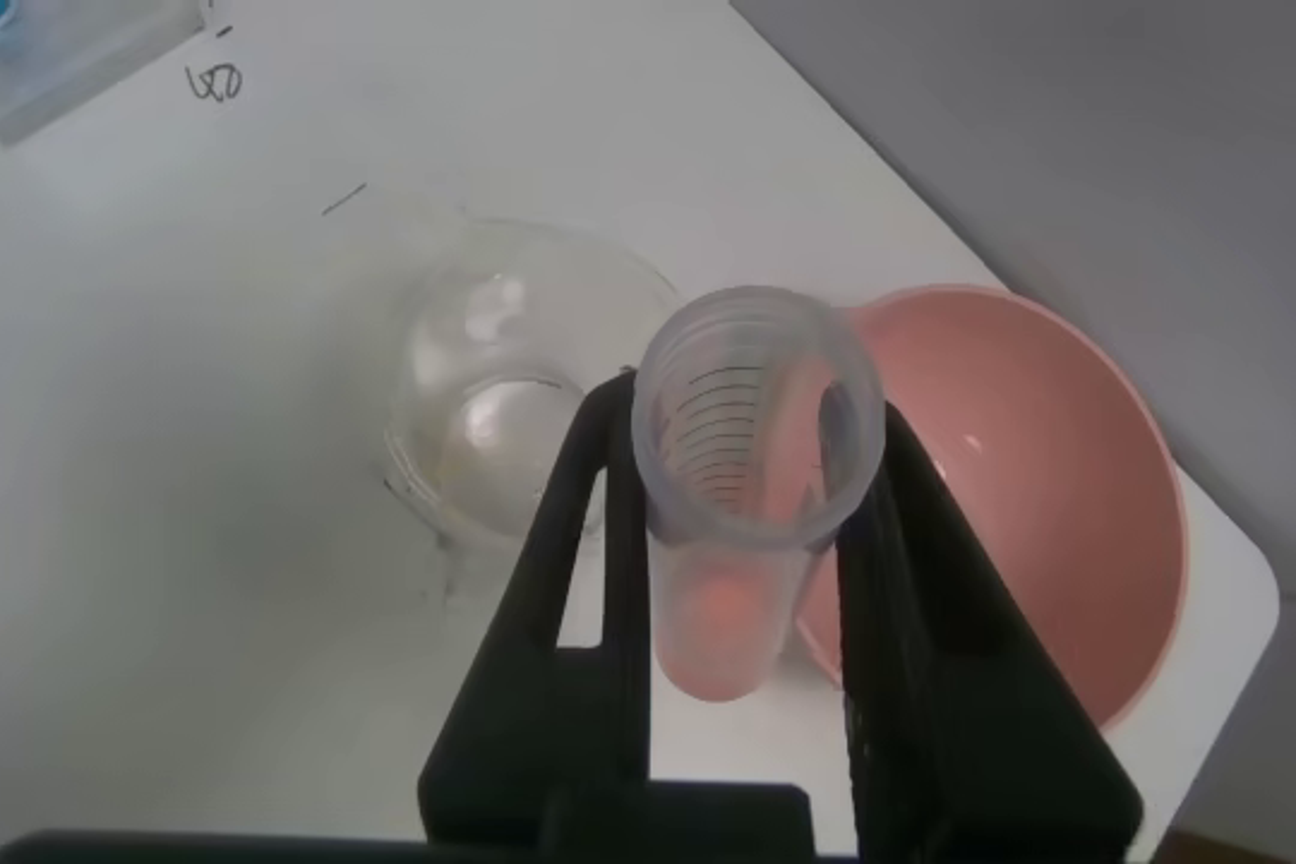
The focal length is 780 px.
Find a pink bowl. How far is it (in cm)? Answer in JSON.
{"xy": [1026, 411], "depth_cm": 29.0}
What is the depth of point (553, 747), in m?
0.071
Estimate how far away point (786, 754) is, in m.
0.284
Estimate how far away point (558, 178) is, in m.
0.310
